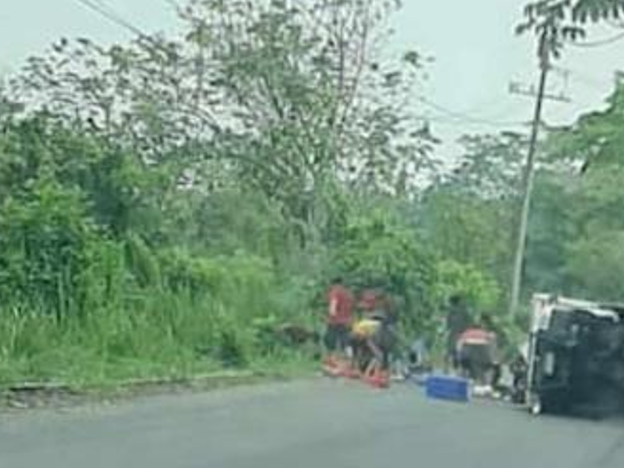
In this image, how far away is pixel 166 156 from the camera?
43047 mm

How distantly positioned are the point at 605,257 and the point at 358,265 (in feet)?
89.8

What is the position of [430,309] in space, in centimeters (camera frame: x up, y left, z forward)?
(-161, -254, 4055)

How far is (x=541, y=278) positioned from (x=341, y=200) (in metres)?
27.0

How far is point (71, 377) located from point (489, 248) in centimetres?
3796

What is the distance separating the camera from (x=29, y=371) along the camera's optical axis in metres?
21.2

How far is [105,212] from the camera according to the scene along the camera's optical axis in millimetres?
28595

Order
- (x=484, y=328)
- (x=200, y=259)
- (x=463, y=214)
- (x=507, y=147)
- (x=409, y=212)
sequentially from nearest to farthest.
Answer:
(x=200, y=259)
(x=484, y=328)
(x=409, y=212)
(x=463, y=214)
(x=507, y=147)

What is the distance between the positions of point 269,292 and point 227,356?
5.12 m

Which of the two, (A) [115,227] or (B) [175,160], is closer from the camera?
(A) [115,227]

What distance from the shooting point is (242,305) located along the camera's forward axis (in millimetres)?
34049

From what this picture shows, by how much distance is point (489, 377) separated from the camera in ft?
120

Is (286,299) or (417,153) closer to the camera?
(286,299)

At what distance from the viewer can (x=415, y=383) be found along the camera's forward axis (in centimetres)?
3588

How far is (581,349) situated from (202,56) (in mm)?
15287

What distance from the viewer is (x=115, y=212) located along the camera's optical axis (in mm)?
28757

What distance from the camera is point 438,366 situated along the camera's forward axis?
1619 inches

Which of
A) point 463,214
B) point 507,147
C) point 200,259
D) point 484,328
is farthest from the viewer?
point 507,147

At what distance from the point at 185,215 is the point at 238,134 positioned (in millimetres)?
5172

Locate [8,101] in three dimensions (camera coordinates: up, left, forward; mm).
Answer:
(2670, 6098, 38909)

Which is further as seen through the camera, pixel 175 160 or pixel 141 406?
pixel 175 160

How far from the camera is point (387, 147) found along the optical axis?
4429cm

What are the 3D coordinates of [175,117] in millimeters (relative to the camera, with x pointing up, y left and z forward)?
(2650, 3067, 43364)
